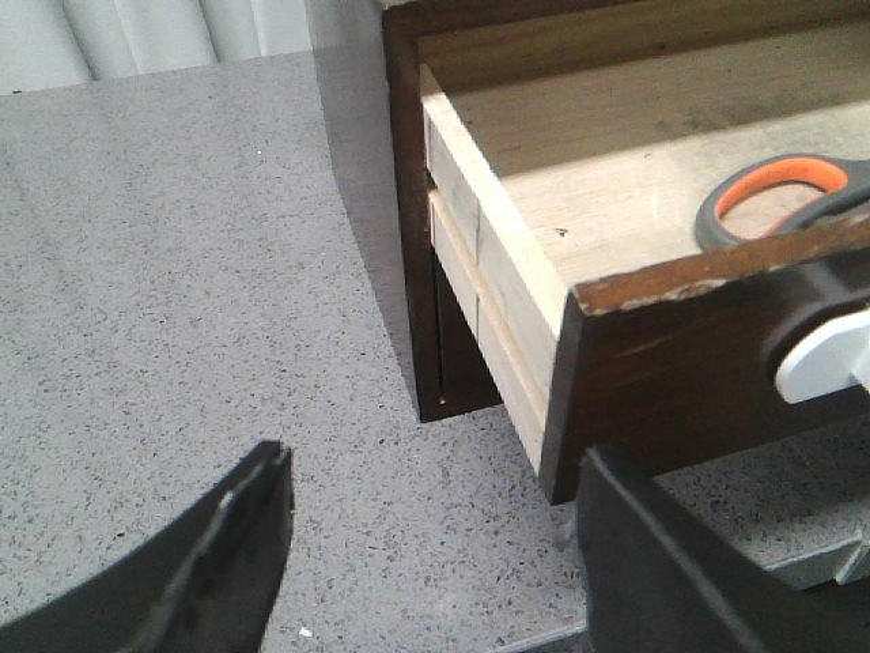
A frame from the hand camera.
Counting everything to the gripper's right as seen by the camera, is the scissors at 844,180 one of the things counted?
yes

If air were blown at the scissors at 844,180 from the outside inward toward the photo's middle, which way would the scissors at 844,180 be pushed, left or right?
left

